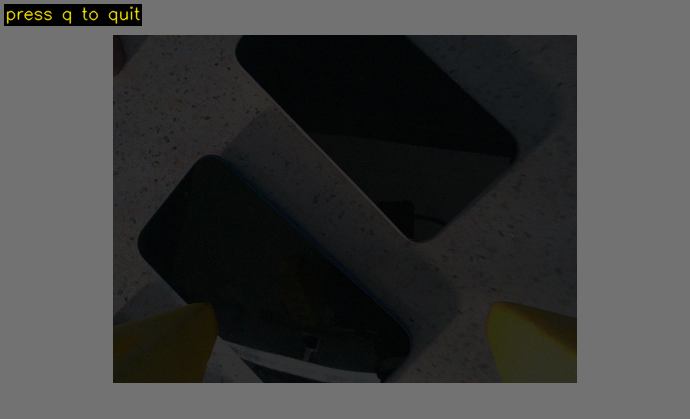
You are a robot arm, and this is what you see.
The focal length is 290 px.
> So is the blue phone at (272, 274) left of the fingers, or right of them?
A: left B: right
A
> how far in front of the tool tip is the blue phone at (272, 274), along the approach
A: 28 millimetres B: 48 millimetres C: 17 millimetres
B
